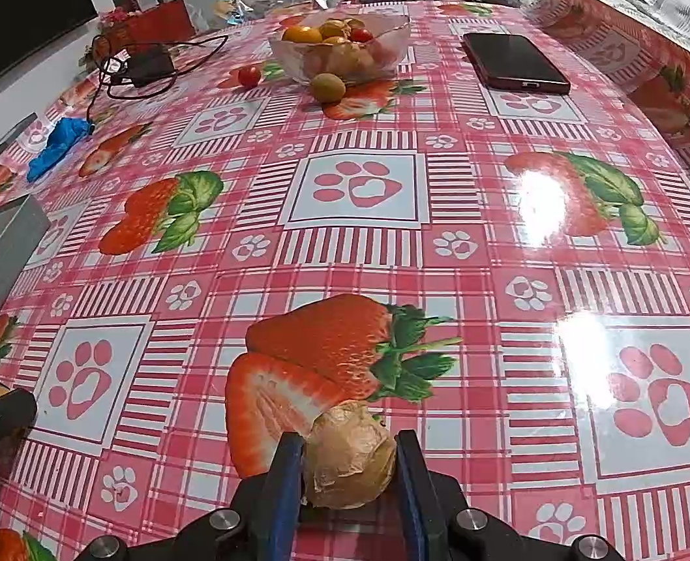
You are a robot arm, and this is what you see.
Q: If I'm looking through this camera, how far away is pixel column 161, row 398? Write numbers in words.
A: fifteen centimetres
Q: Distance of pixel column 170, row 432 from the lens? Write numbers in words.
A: fourteen centimetres
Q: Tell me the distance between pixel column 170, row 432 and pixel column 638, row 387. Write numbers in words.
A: eighteen centimetres
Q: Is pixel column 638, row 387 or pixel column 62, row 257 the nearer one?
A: pixel column 638, row 387
